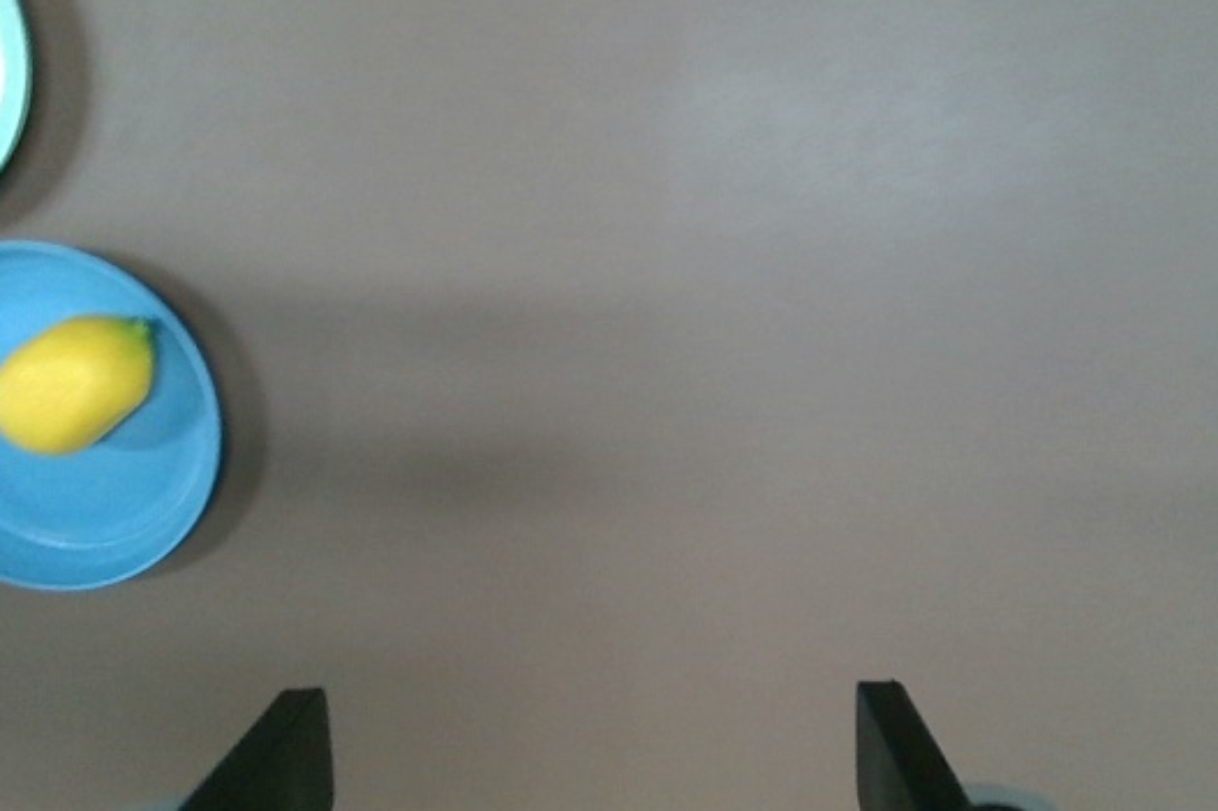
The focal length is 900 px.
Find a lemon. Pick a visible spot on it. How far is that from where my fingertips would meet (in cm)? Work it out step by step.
Where the fingertips would meet: at (596, 696), depth ≈ 16.4 cm
Lemon: at (77, 380), depth ≈ 44.8 cm
Forward = object depth − fingertip depth = 44.8 − 16.4 = 28.4 cm
Right of the fingertips ≈ -28.1 cm
Down from the fingertips ≈ -5.5 cm
Total distance = √(forward² + right² + down²) = √(28.4² + (-28.1)² + (-5.5)²) = 40.3 cm
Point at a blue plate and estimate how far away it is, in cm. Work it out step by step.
Pixel: (86, 518)
Opposite edges: (65, 248), (65, 588)
Span in the image = 588 − 248 = 340 px
Physical span ≈ 19.4 cm
Depth = focal length × physical span ÷ span in the image = 900 × 19.4 ÷ 340 = 51.4 cm
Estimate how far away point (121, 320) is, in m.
0.473
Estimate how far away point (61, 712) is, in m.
0.549
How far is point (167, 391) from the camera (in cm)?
49.8
